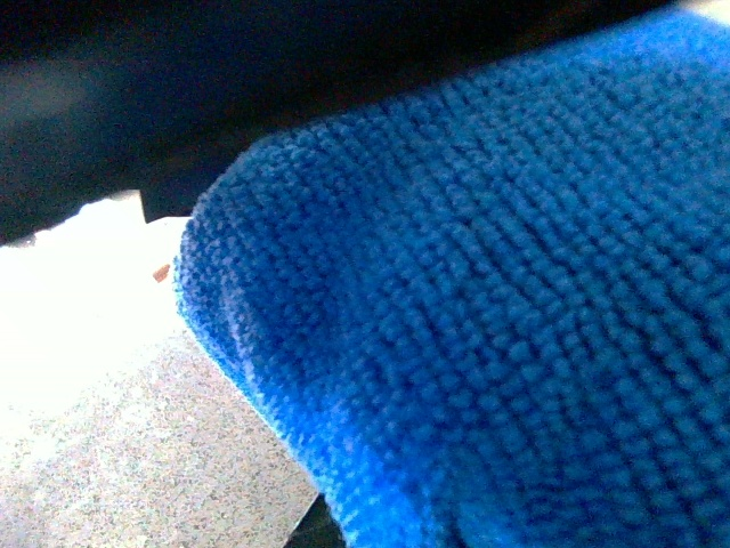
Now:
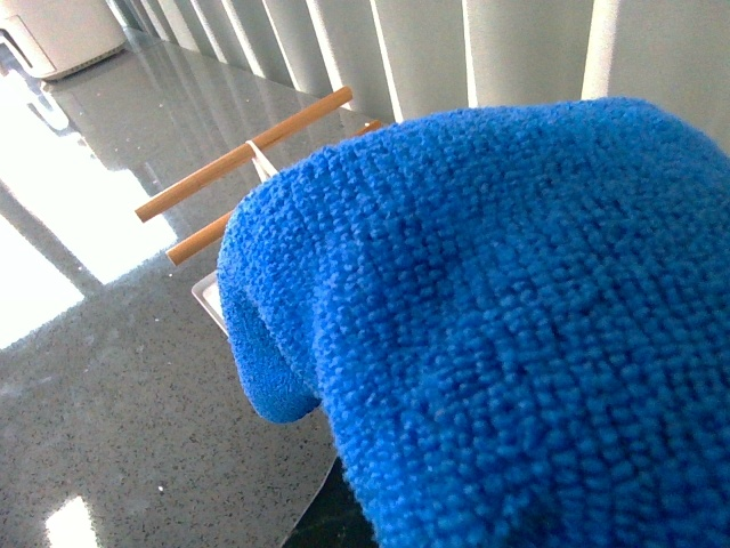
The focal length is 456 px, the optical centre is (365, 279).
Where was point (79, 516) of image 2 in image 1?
out of view
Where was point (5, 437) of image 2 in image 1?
[35, 502]
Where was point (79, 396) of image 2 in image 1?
[104, 456]
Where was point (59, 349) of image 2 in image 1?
[87, 410]
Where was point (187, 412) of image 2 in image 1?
[207, 469]
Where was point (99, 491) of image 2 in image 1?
out of view
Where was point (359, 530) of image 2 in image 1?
on the gripper
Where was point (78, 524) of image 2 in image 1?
out of view
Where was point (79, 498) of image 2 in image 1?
out of view
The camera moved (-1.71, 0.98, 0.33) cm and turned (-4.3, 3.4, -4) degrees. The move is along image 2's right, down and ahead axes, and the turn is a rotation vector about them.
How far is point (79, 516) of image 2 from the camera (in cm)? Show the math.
Match in image 1: out of view, so can't triangulate
Depth ≈ 35.5 cm
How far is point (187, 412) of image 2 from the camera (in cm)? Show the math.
Match in image 1: (207, 469)
Lens distortion: small
Corrected for the turn = (207, 469) rotated by (4.3, -3.4, 4) degrees = (169, 422)
Parallax in x = 169 − 187 = -18 px
Pixels from centre = 169 − 365 = -196 px
Depth = (focal length × move right − pixels from centre × move ahead) / parallax = (456 × (-1.71) − (-196) × 0.33) / (-18) = (-779.76 − (-64.68)) / (-18) = -715.08 / (-18) = 39.7 cm
